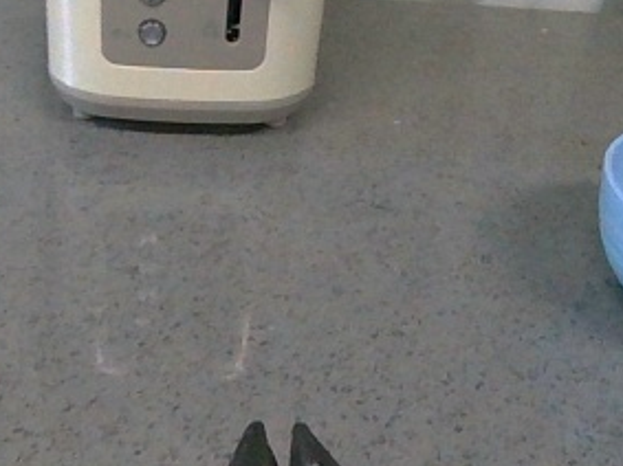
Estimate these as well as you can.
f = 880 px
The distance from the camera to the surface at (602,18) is 29.0 in.
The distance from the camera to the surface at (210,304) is 14.2 in.
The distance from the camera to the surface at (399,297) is 15.0 in.
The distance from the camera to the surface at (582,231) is 17.5 in.
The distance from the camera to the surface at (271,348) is 13.5 in.
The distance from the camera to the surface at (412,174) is 18.7 in.
